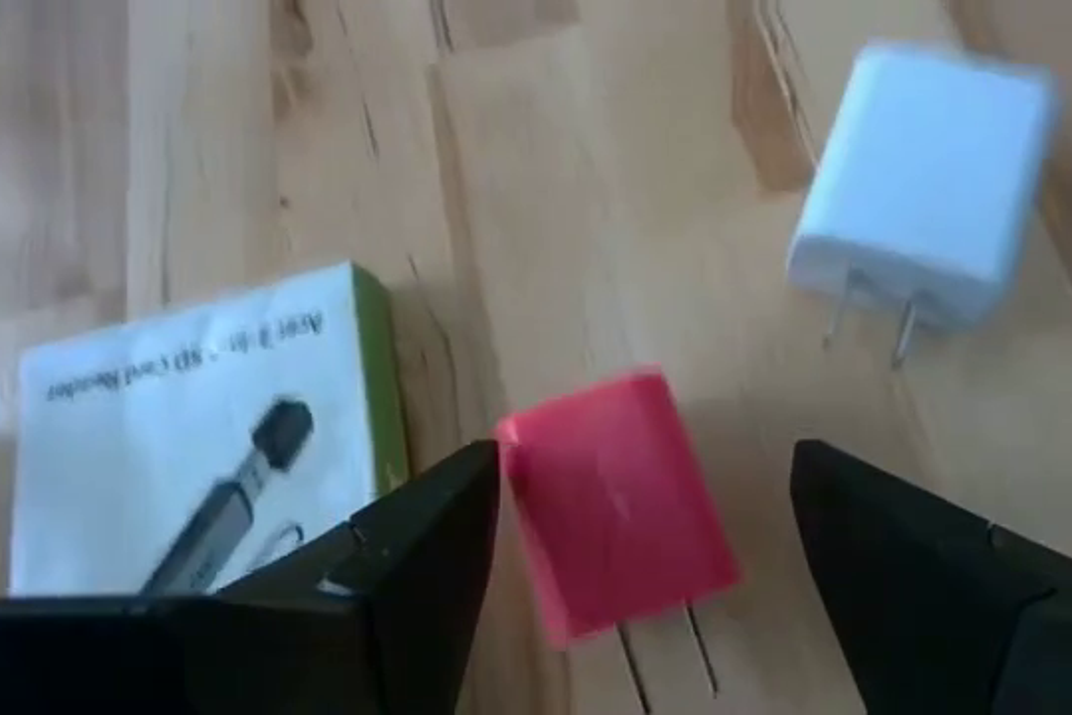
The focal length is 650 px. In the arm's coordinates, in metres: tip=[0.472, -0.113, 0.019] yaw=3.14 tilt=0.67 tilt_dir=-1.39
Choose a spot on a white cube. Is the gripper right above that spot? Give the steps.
White cube: pixel (922, 195)
Going straight down, the gripper lands at: (661, 475)
Gap right in the picture ≈ 0.049 m
Gap up in the picture ≈ 0.048 m
Picture right, in the arm's axes = (cos(yaw), sin(yaw)) = (cos(3.14), sin(3.14)) = (-1.000, 0.002)
Picture up, in the arm's axes = (-sin(yaw), cos(yaw)) = (-0.002, -1.000)
Move = gap right × picture right + gap up × picture up = 0.049 × (-1.000, 0.002) + 0.048 × (-0.002, -1.000) = (-0.049, -0.048) m
New position = tip + move = (0.472, -0.113) + (-0.049, -0.048) = (0.423, -0.161) m
Distance to move = √((-0.049)² + (-0.048)²) = 0.069 m
Lined up (within 0.02 m)? 0.069 ≥ 0.02, so no
